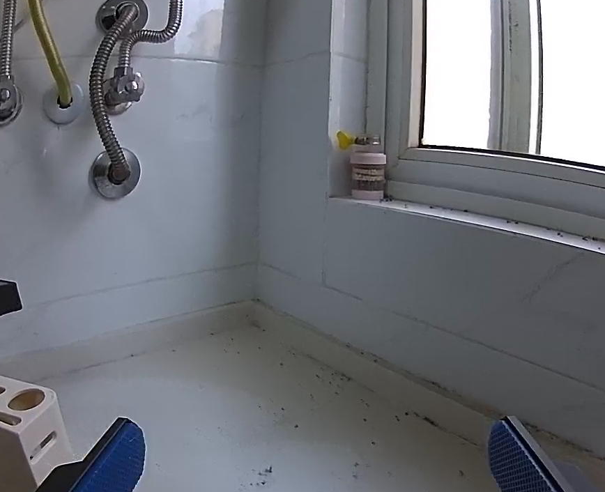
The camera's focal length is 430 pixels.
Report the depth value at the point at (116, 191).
Roughly 49.4 centimeters.
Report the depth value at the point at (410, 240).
Roughly 43.3 centimeters.
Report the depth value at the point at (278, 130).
Roughly 58.3 centimeters.
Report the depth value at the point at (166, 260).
Roughly 56.4 centimeters.
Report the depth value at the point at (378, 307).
Roughly 47.7 centimeters.
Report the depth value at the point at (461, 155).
Roughly 45.1 centimeters.
